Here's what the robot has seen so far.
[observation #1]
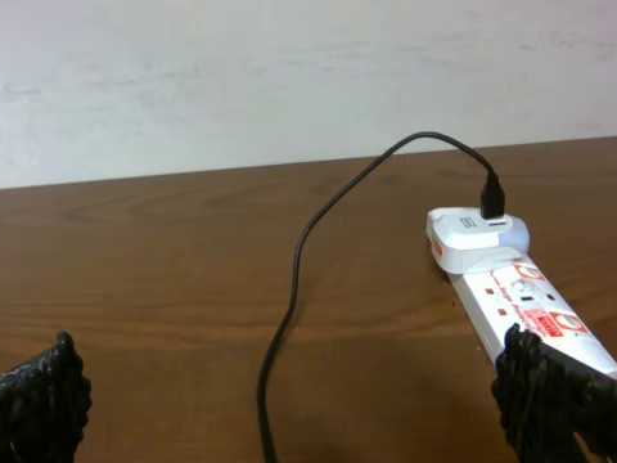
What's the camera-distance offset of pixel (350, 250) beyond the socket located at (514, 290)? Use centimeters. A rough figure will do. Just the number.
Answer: 10
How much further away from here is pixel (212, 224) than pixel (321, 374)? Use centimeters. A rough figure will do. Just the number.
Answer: 18
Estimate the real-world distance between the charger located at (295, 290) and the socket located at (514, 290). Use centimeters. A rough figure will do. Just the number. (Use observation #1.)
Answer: 17
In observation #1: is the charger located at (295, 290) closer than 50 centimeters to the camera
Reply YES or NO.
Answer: YES.
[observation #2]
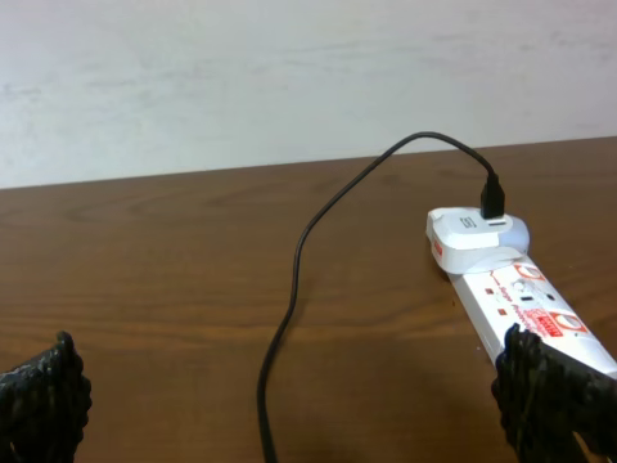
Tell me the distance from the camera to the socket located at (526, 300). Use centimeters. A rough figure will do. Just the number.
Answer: 31
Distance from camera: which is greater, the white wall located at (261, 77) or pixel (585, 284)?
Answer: white wall located at (261, 77)
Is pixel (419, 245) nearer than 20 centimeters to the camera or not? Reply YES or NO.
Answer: NO.
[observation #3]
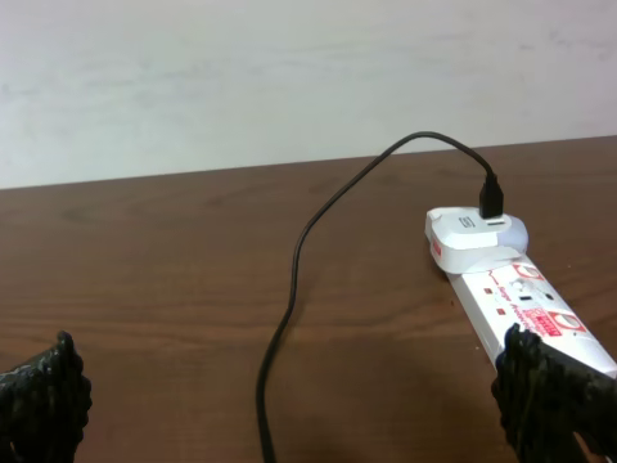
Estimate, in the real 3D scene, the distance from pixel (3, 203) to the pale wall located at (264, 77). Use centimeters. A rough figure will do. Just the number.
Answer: 42
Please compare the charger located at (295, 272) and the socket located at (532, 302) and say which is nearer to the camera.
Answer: socket
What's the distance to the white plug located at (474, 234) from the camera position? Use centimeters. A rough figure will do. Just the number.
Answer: 33
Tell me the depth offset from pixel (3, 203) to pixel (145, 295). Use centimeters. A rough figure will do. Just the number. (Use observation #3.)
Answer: -19
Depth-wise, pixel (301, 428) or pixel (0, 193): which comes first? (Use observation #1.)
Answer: pixel (301, 428)
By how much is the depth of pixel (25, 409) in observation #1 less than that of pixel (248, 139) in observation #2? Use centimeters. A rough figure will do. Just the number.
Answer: 52
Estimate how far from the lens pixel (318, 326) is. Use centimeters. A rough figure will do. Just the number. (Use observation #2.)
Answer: 34
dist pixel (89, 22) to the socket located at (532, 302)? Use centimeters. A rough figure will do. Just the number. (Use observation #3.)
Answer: 57
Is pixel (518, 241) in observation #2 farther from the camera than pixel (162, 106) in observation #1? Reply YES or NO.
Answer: NO.
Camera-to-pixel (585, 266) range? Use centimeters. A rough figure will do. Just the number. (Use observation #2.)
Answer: 37
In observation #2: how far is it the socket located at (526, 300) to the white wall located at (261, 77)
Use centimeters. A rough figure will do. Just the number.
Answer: 41
